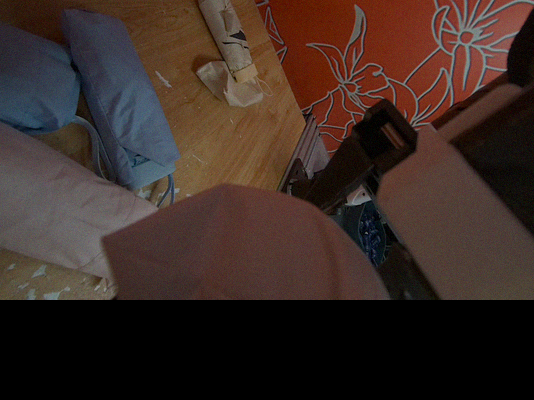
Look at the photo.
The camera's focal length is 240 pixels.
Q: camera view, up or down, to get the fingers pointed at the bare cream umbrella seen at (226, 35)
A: Up
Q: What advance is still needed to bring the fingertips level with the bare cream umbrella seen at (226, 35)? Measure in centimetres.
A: 38.6 cm
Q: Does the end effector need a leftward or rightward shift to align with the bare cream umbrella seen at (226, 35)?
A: Left
